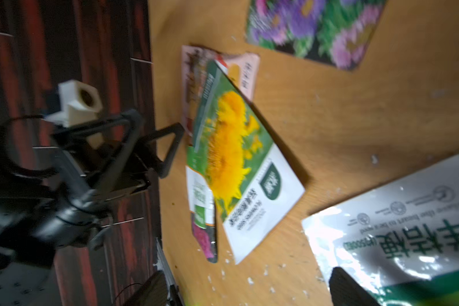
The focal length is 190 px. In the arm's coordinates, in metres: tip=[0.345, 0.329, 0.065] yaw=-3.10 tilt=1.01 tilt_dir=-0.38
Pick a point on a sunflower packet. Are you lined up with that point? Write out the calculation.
Sunflower packet: at (241, 178)
Spot straight below the gripper: (317, 246)
Offset right in the image ≈ -0.085 m
Offset up in the image ≈ 0.032 m
Image right, in the arm's axes = (cos(yaw), sin(yaw)) = (cos(-3.10), sin(-3.10)) = (-0.999, -0.042)
Image up, in the arm's axes = (-sin(yaw), cos(yaw)) = (0.042, -0.999)
Move = offset right · image right + offset up · image up = -0.085 · (-0.999, -0.042) + 0.032 · (0.042, -0.999) = (0.086, -0.028) m
New position = tip + move = (0.345, 0.329) + (0.086, -0.028) = (0.431, 0.301) m
Distance to move = √(0.086² + (-0.028)²) = 0.090 m
Lined up (within 0.02 m)? 0.090 ≥ 0.02, so no
